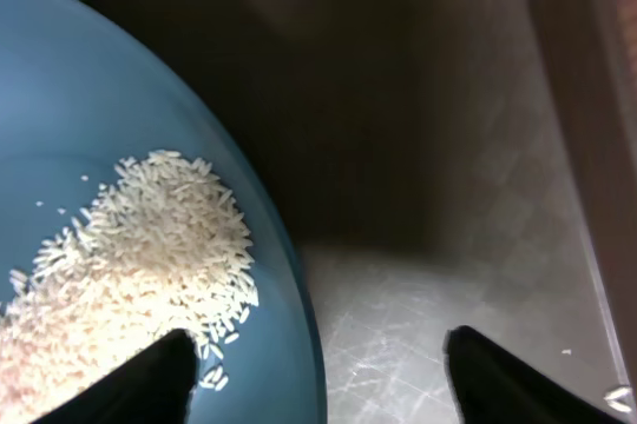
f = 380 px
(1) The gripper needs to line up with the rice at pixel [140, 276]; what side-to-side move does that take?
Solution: 6.0 cm to the left
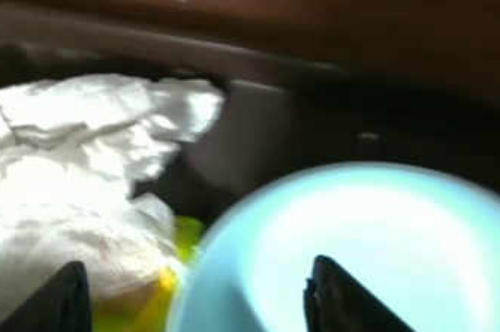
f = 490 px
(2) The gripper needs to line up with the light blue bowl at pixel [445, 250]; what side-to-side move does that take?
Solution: 7.7 cm to the right
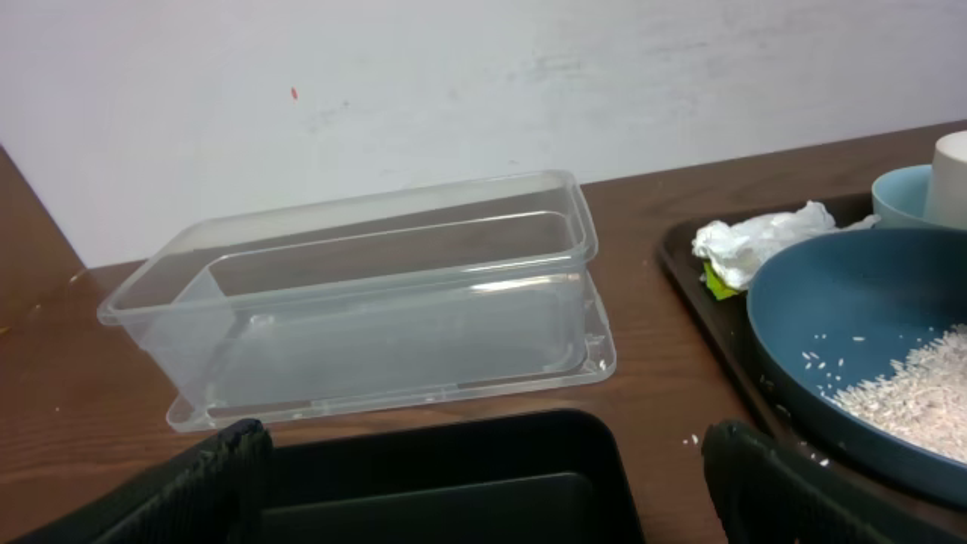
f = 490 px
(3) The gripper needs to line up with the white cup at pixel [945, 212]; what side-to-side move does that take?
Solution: 31.7 cm to the right
